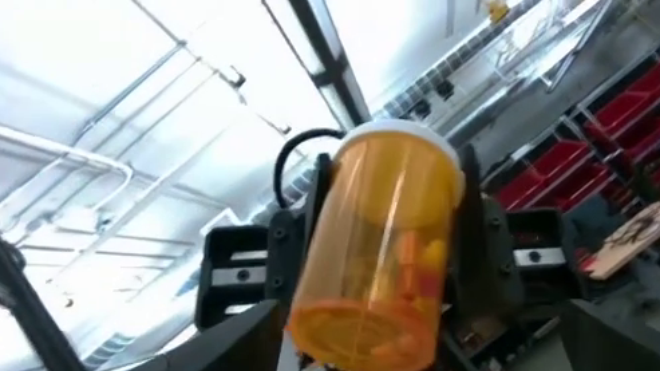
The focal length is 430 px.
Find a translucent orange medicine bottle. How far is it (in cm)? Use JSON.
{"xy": [364, 324], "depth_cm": 10.9}
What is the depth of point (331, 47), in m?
1.910
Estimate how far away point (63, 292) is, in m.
3.476
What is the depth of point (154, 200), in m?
3.372
